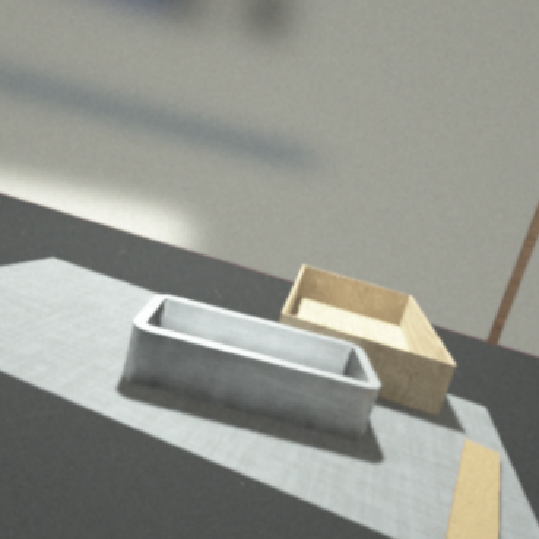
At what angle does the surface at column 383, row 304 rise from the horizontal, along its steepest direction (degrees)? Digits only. 90
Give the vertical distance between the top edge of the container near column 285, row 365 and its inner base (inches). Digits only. 1.2
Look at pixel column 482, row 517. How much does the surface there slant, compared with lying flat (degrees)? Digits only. 0
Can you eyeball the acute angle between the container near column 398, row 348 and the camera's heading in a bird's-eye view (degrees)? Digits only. 5
